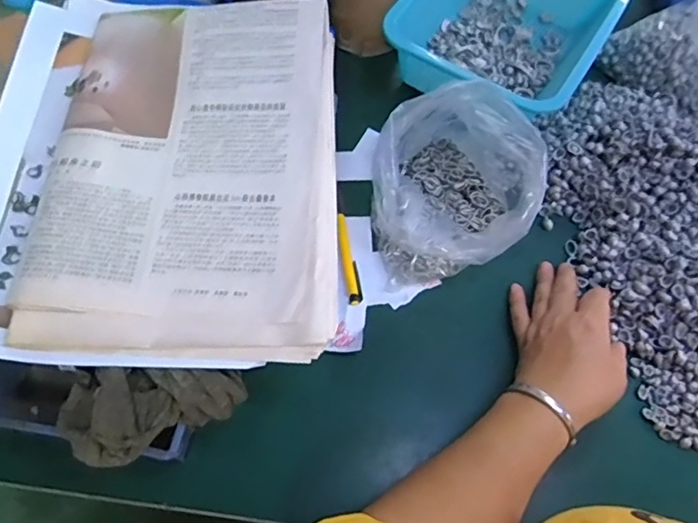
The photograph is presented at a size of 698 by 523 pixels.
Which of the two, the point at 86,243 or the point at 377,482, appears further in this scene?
the point at 377,482

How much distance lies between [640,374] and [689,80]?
0.998 ft

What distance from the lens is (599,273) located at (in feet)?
1.551

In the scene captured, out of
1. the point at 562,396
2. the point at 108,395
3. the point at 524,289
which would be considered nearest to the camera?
the point at 108,395

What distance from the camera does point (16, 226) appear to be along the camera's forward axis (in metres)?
0.363

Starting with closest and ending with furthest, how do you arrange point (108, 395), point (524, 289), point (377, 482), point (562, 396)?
1. point (108, 395)
2. point (562, 396)
3. point (377, 482)
4. point (524, 289)

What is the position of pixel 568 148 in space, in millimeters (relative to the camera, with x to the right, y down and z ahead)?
(211, -108, 509)

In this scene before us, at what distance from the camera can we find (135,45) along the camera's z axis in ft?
1.370

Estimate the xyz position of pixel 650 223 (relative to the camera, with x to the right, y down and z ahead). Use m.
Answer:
(0.276, -0.035, 0.485)

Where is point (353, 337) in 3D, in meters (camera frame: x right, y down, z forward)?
(0.004, 0.062, 0.434)

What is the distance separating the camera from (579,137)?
51.3cm

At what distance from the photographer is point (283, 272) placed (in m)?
0.349

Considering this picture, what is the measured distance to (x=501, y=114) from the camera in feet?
1.416

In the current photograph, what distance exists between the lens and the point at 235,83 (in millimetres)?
405

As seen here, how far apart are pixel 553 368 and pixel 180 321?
258 mm

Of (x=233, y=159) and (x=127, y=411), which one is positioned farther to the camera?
(x=233, y=159)

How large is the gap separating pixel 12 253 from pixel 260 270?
16.8 centimetres

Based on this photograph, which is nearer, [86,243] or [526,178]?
[86,243]

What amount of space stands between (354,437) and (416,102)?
275 millimetres

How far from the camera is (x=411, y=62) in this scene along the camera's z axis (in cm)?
51.2

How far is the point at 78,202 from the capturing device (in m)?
0.363

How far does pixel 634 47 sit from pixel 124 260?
1.793 feet

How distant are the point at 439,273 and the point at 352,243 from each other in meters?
0.081
